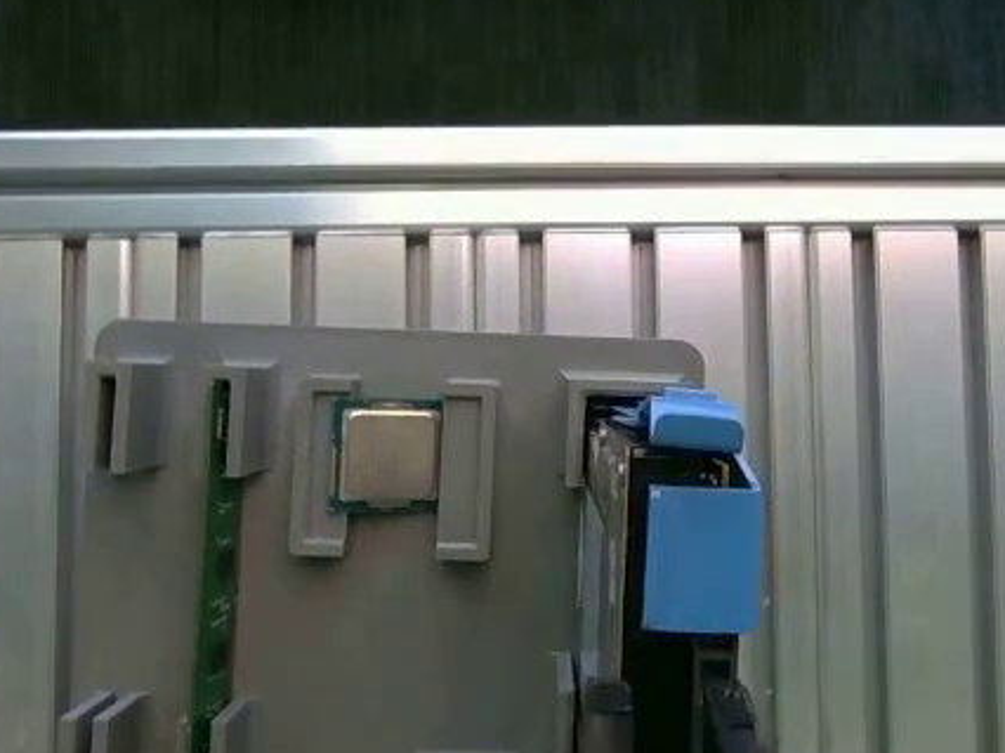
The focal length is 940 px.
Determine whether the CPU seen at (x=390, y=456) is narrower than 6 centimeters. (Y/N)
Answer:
Y
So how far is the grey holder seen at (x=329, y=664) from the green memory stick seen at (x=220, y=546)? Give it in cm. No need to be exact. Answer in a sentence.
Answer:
Between the grey holder seen at (x=329, y=664) and the green memory stick seen at (x=220, y=546), the distance is 5 centimeters.
